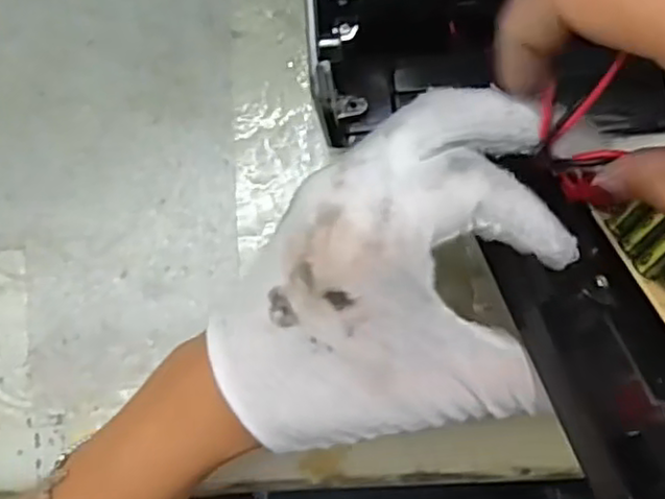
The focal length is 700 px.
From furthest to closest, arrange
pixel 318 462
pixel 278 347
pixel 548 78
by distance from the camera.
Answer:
pixel 318 462, pixel 278 347, pixel 548 78

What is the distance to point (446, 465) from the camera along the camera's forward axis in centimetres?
33.3

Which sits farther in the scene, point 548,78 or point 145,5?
point 145,5

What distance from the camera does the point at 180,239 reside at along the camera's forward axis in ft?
1.107

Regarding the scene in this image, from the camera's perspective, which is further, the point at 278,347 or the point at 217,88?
the point at 217,88

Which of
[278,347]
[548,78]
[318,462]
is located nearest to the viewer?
[548,78]

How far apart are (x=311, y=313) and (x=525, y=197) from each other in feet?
0.221

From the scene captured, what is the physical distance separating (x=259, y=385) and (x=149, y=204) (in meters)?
0.151

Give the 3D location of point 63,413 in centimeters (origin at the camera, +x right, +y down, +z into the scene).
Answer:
(-12.4, 7.4, 33.6)

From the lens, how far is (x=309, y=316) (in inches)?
7.84

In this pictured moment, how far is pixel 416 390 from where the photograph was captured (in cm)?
20.4

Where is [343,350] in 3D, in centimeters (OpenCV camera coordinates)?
(0.3, 2.7, 20.2)

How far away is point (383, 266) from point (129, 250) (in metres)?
0.186

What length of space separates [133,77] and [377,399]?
21.5cm

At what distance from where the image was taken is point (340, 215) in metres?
0.190

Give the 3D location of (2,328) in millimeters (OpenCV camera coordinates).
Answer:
(-155, 36, 337)

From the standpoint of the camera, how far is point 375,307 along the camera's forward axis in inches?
7.62

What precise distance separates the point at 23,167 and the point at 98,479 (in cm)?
16.3

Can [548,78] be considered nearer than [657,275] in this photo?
Yes

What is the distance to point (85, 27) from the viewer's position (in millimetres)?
341

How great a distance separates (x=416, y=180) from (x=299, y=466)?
0.189m

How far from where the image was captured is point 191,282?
33.5 cm

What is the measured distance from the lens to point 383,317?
0.639 feet
